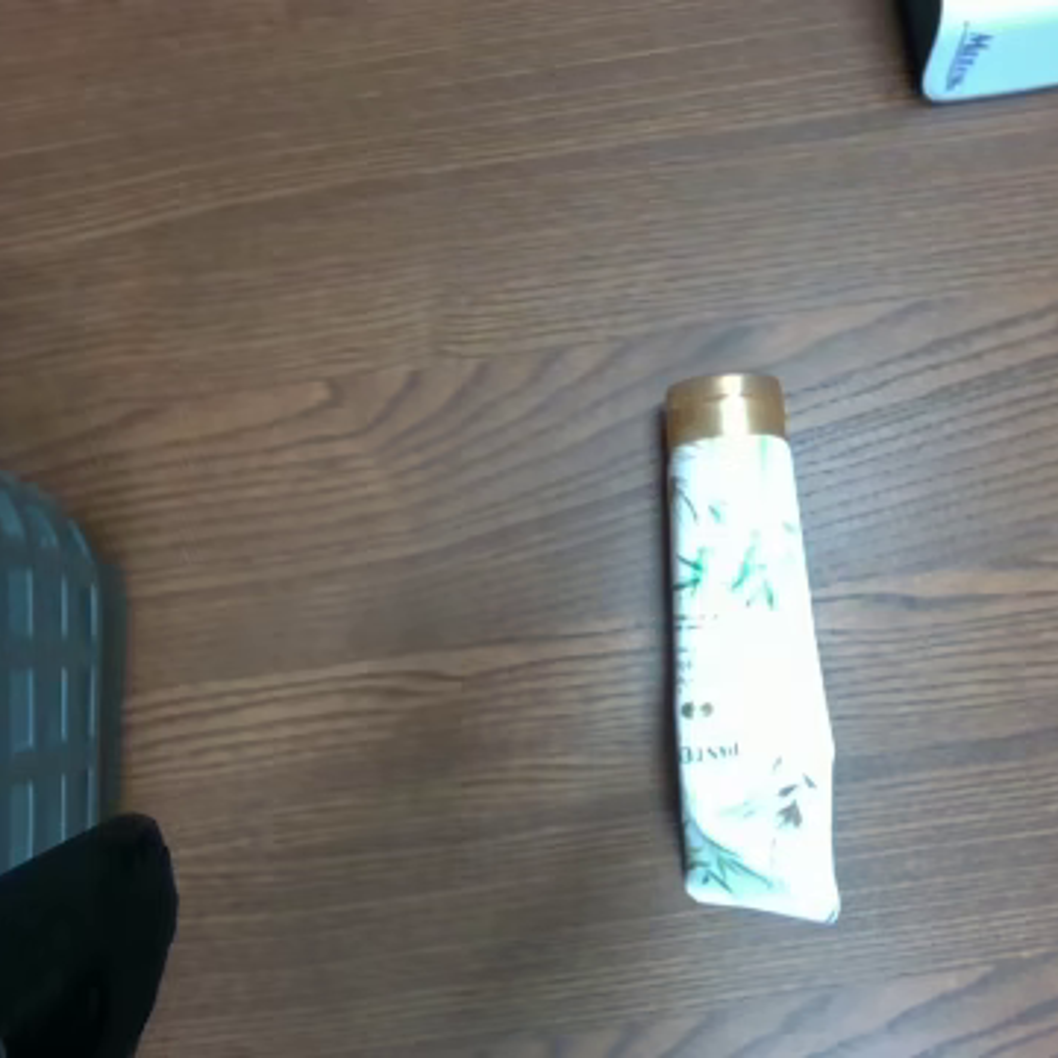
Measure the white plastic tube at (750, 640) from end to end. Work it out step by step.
Actual size ≈ 20.3 cm
Edges: (741, 376), (761, 910)
Size in pixels = √((761 - 741)² + (910 - 376)²) = 534 px
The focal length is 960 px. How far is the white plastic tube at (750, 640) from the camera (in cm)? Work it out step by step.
Distance from the camera = focal length · actual size / size in pixels = 960 · 20.3 / 534 = 36.5 cm
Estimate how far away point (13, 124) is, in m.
0.423
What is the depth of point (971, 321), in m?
0.421
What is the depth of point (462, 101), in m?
0.429
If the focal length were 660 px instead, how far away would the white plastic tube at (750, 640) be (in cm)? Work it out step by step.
Distance from the camera = focal length · actual size / size in pixels = 660 · 20.3 / 534 = 25.1 cm
